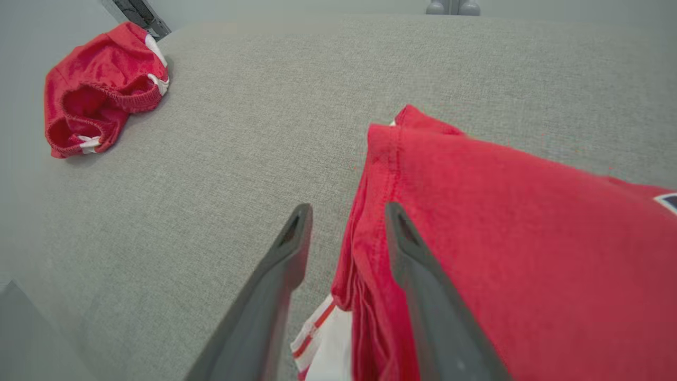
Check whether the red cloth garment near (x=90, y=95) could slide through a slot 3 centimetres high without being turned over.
No

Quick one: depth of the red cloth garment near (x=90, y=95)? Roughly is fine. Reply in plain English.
From the viewpoint of this photo, the red cloth garment near (x=90, y=95) is 30 centimetres away.

